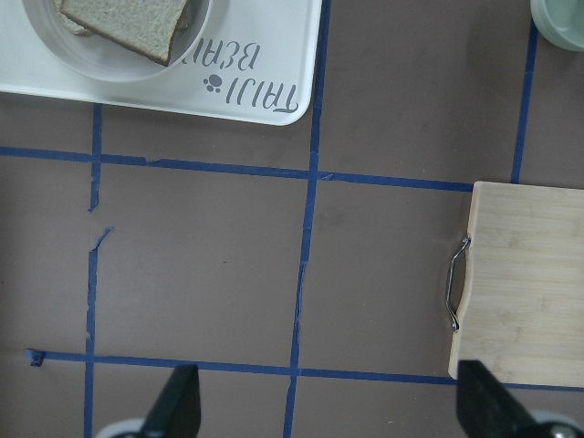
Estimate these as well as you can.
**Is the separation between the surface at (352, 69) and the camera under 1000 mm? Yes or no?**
yes

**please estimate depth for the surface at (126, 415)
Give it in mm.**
514

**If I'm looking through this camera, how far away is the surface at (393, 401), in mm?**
523

